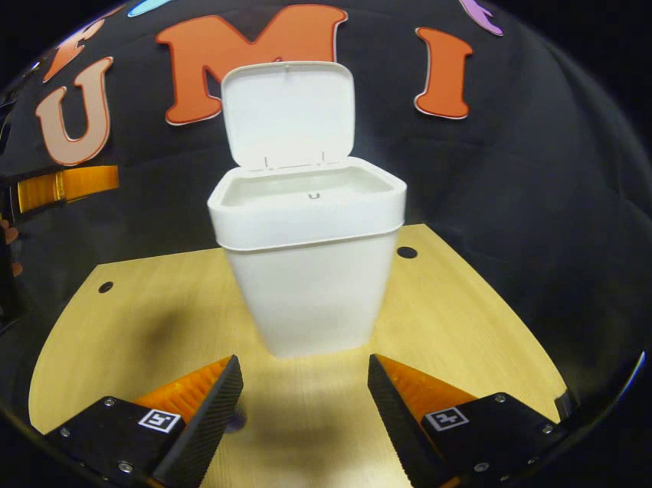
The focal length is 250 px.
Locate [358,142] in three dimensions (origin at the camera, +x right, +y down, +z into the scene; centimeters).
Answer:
(7.5, -24.9, 48.9)

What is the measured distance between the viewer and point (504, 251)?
0.626m

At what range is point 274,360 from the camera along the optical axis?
1.135 ft

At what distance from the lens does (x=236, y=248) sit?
22.6 cm

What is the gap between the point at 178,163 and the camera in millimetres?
441

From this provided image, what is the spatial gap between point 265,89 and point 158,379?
1.860 feet

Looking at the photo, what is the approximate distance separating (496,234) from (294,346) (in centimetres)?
67.0

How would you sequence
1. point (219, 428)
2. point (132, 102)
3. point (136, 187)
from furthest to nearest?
1. point (136, 187)
2. point (132, 102)
3. point (219, 428)

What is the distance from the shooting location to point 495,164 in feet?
1.725

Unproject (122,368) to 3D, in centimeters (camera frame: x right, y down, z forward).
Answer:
(-37.4, 26.1, 28.1)

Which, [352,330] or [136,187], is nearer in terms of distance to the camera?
[352,330]

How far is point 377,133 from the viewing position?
47.7 cm

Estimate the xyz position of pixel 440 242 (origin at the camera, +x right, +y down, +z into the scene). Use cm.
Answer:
(32.2, -0.7, 64.1)

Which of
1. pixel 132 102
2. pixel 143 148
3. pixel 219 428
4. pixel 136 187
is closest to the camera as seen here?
pixel 219 428

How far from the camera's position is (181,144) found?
0.409m

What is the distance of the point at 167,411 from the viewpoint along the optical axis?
65 mm

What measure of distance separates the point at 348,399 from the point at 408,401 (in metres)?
0.260

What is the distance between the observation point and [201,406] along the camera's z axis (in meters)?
0.076

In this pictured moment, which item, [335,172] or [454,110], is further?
[454,110]

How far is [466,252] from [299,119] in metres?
0.651

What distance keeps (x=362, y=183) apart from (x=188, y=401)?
1.104 ft

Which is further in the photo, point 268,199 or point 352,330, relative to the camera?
point 268,199

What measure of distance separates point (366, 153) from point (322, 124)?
0.181m
